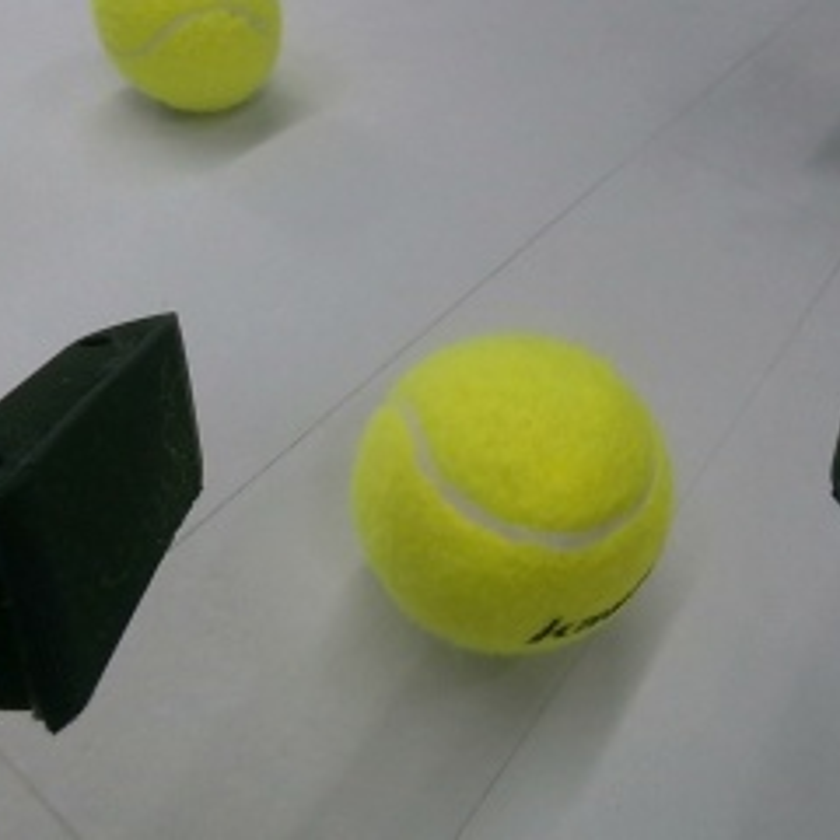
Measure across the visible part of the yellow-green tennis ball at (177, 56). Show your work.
True size ≈ 5.7 cm
Endpoints: (110, 56), (274, 56)
Size in pixels = 274 - 110 = 164 px
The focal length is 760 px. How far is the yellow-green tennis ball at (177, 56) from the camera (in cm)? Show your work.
Depth = focal length * true size / size in pixels = 760 * 5.7 / 164 = 26.4 cm
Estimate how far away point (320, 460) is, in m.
0.20
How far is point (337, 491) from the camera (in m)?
0.20
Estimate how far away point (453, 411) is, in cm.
13.9
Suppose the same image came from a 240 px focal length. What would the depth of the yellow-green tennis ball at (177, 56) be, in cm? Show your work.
Depth = focal length * true size / size in pixels = 240 * 5.7 / 164 = 8.3 cm
